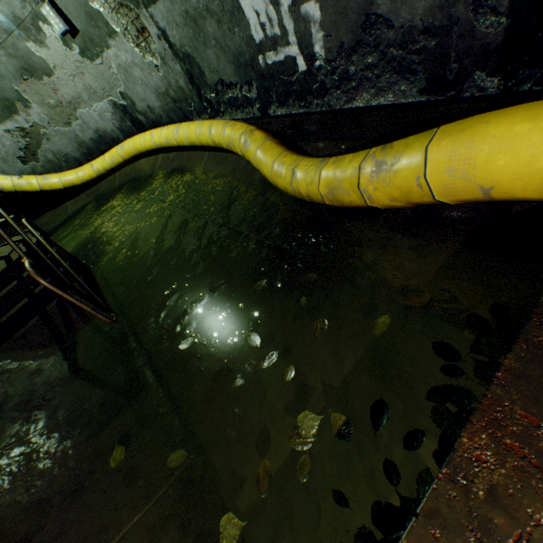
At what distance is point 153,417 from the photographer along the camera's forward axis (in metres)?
2.14

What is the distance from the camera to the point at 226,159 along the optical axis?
4.43 meters

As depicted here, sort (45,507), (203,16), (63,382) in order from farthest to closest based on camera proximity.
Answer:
1. (203,16)
2. (63,382)
3. (45,507)

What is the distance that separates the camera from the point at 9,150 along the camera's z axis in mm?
6484

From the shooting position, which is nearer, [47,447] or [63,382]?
[47,447]

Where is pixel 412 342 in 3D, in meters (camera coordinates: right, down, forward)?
(0.94, 0.47, 1.80)

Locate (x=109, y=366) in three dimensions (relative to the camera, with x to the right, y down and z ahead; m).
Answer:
(-1.64, 0.96, 2.75)

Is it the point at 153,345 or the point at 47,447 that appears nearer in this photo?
the point at 47,447

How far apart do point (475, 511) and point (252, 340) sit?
148 centimetres

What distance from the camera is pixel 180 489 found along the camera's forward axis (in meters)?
1.71

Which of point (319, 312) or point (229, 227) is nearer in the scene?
point (319, 312)

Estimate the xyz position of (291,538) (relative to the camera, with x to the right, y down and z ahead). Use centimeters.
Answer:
(11, 143, 145)

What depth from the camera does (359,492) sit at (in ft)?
4.75

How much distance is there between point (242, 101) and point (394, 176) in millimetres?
3092

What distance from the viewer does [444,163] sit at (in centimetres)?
135

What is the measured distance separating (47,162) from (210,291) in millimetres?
6995

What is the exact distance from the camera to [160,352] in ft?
9.06

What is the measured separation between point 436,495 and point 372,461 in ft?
2.65

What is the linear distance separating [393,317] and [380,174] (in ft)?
3.27

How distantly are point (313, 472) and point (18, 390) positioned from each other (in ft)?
9.90

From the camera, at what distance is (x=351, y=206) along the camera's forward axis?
7.08ft

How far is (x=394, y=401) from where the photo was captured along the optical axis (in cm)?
163

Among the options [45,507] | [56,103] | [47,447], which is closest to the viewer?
[45,507]
